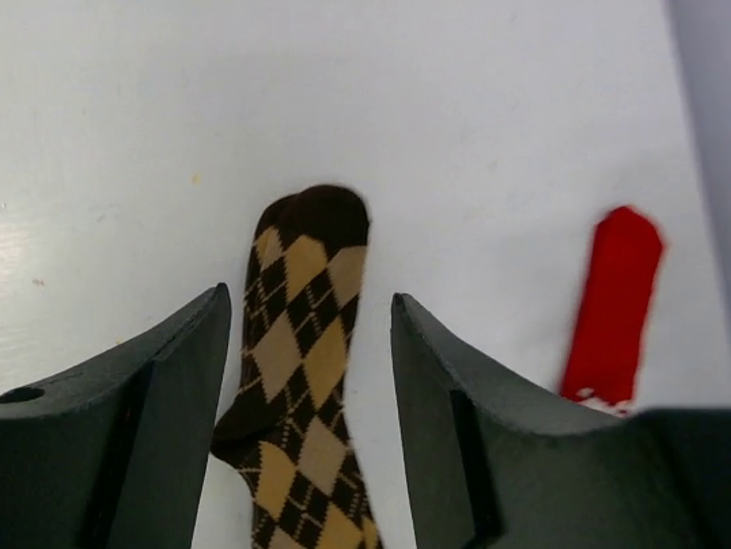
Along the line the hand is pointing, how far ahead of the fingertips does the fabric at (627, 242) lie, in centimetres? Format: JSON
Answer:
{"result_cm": 22.4}
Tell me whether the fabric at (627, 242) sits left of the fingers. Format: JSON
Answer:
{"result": false}
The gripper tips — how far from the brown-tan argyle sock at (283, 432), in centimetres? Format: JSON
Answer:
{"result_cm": 21.2}
